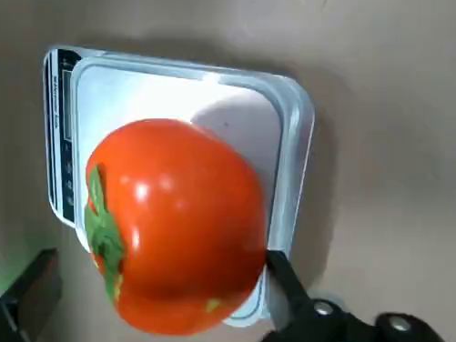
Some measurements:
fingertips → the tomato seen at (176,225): 0.037 meters.
